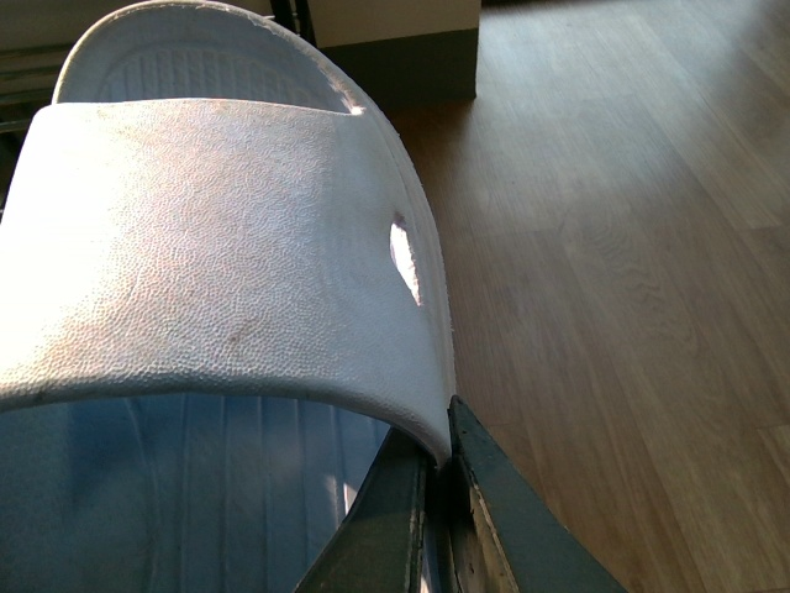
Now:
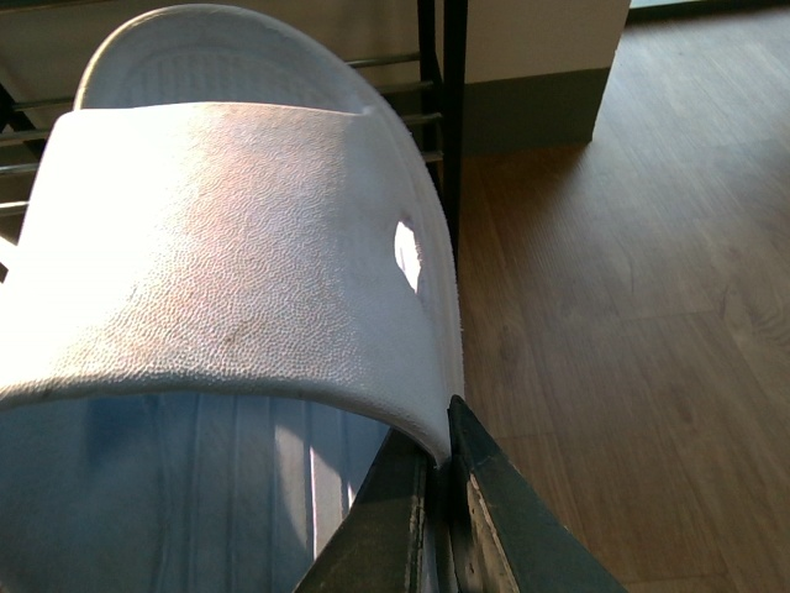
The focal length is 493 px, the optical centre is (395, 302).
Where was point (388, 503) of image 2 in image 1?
on the gripper
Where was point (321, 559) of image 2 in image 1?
on the gripper
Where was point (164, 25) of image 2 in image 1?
moved
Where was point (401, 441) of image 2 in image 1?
on the gripper
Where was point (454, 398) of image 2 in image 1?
on the gripper
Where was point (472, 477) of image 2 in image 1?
on the gripper
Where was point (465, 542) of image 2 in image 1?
on the gripper
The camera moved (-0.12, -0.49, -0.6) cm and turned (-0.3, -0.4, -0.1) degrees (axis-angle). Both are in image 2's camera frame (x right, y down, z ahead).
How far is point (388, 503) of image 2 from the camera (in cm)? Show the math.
Same point in image 1: it moves with the camera, so can't triangulate
Depth by eye ~ 6.7 cm
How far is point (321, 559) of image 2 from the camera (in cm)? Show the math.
Same point in image 1: it moves with the camera, so can't triangulate
Depth by eye ~ 5.9 cm
